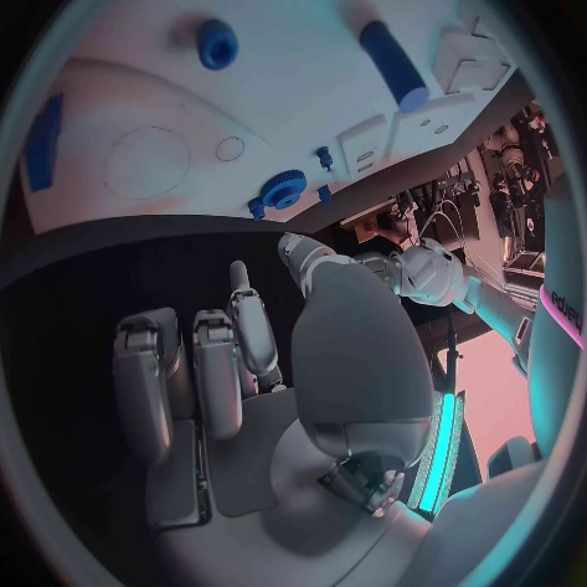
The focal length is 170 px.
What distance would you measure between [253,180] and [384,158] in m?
0.19

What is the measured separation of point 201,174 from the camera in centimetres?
11.6

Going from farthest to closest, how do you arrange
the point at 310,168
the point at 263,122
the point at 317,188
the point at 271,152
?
1. the point at 317,188
2. the point at 310,168
3. the point at 271,152
4. the point at 263,122

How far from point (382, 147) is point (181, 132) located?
218 mm

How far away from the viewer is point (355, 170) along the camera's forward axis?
217mm

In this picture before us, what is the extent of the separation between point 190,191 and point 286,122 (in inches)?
3.87

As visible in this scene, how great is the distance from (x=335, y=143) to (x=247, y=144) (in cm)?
9.8

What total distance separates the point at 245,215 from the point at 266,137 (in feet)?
0.47

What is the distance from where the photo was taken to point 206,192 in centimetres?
14.4

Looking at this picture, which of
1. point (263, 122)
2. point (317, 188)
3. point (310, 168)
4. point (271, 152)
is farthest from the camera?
point (317, 188)

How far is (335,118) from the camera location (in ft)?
0.37

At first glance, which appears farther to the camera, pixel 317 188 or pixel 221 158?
pixel 317 188

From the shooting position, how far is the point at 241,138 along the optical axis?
10.2cm

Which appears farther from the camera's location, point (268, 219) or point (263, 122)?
point (268, 219)

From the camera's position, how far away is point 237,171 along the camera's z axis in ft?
0.45

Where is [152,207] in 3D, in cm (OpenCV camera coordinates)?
(-12.9, -6.4, 11.3)

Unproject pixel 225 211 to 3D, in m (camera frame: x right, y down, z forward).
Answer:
(-0.090, -0.087, 0.201)

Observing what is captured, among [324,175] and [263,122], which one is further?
[324,175]

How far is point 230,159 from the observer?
0.12 metres

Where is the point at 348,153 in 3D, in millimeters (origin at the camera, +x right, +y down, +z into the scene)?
(64, -129, 163)

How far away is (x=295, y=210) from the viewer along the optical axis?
0.33 meters

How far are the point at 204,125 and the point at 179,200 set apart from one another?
3.03 inches

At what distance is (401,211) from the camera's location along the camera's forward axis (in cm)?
128.6
